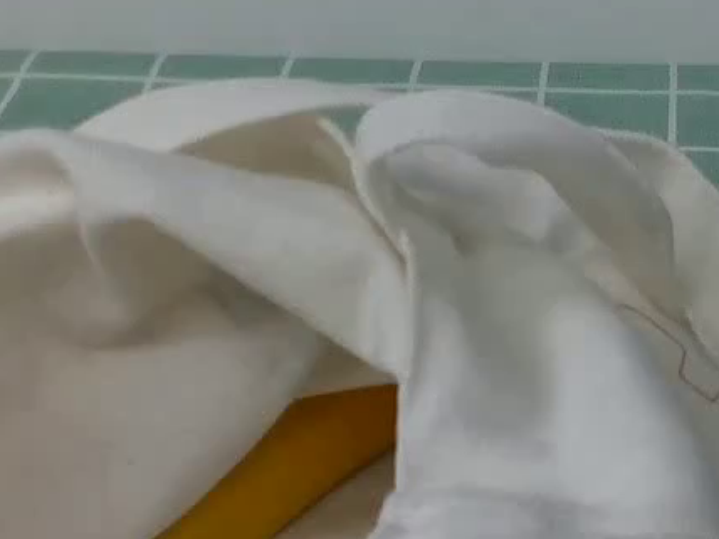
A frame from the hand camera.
1. Looking at this photo, what's the depth of the spot at pixel (x=103, y=435)? (in centimeters) No need to be exact. Just the number.
30
2. Is the separation between the spot at pixel (x=96, y=496) and the camera under 80 centimeters?
yes
3. distance from camera to the spot at pixel (x=172, y=79)? (in centimeters) No need to be exact. Just the number.
62
4. Is the spot at pixel (x=168, y=430) farther from the camera than the spot at pixel (x=34, y=24), or is it the other way around?
spot at pixel (x=34, y=24)
5. Can you estimate how far the spot at pixel (x=96, y=496) is from the spot at pixel (x=172, y=79)? (in centimeters) No need to be exact. Just the number.
34
6. Hey, which is nearer the camera, the spot at pixel (x=39, y=14) or the spot at pixel (x=713, y=153)?
spot at pixel (x=713, y=153)
